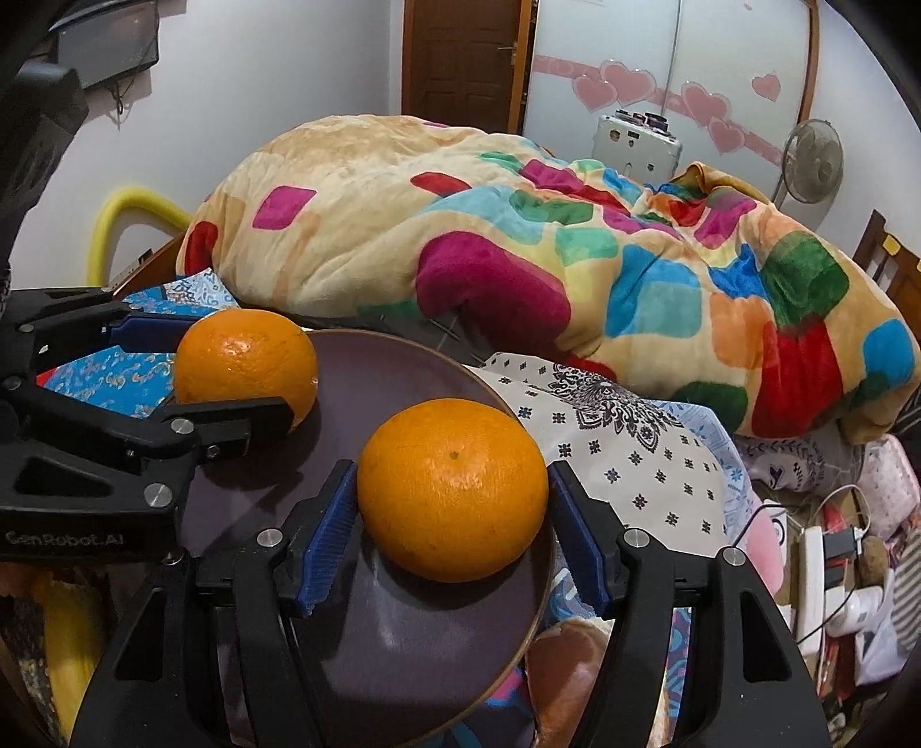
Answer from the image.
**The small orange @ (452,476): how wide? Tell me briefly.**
Probably around 5.7cm.

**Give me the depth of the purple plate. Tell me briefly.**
Looks like 9.5cm.

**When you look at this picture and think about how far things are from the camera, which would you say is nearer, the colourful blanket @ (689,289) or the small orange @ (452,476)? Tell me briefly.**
The small orange is nearer.

